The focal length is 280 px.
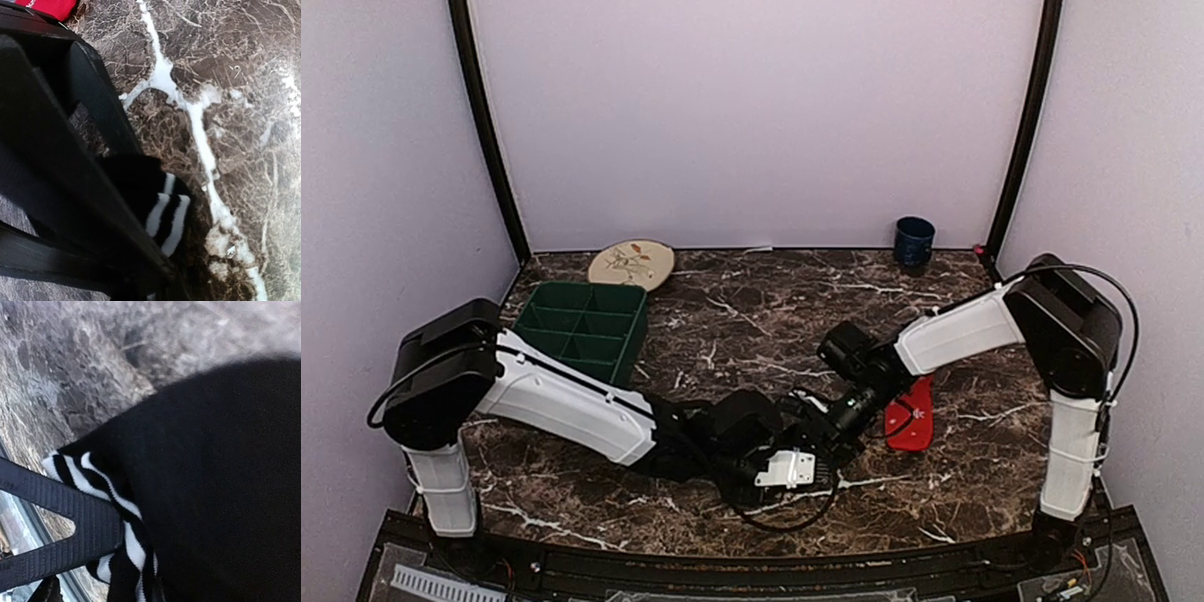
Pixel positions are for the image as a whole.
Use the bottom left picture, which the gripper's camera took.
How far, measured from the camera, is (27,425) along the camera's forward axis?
0.154 meters

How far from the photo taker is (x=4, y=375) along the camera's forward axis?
0.158 m

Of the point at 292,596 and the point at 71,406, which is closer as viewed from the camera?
the point at 292,596

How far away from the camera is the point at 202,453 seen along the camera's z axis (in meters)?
0.063

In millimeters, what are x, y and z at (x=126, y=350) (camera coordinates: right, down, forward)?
(-6, -27, 69)

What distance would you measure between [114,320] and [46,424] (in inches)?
3.02

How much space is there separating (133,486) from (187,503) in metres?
0.023

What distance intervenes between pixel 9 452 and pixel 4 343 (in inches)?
4.47

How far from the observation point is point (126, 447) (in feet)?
0.277

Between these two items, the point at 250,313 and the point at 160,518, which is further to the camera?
the point at 160,518

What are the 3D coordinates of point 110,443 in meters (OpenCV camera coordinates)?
(-0.013, -0.003, 0.091)

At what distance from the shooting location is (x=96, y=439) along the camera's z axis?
9.7 cm

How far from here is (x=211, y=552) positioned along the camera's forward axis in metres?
0.071

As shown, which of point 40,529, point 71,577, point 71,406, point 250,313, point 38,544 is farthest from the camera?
point 38,544

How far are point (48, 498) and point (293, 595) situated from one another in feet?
0.240

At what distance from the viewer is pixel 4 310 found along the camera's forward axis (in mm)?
124

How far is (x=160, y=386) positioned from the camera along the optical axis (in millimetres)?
65
